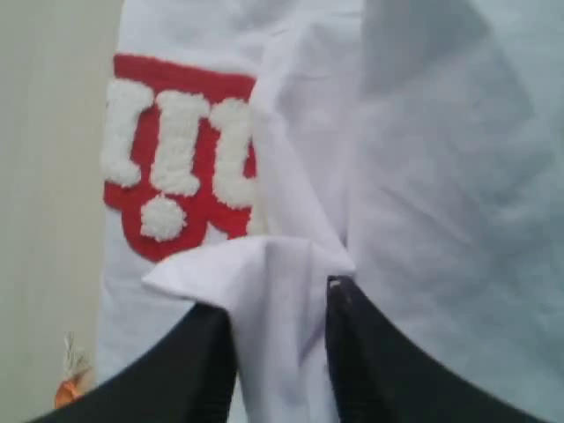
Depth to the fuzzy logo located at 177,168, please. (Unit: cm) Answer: 19.0 cm
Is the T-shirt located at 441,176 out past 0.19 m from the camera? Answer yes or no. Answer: No
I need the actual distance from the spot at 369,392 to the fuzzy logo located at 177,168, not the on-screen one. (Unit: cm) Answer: 13.9 cm
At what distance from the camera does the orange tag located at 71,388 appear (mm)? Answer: 250 mm
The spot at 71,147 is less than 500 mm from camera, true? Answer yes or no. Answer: Yes
